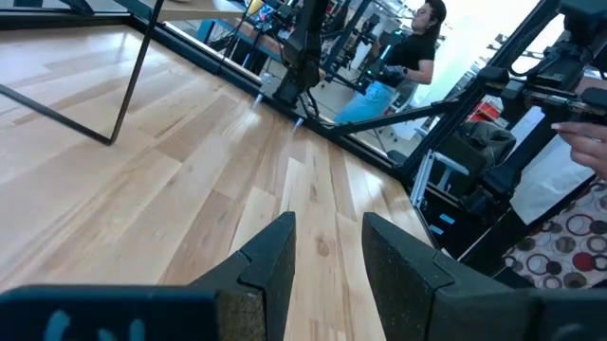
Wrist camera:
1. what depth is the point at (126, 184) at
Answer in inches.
11.7
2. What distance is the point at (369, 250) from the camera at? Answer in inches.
3.8
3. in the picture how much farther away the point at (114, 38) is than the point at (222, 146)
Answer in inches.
3.8
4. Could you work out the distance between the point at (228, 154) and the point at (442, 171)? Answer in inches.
76.6
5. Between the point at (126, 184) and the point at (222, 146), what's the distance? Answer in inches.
6.9
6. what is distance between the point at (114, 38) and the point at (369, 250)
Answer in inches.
25.4
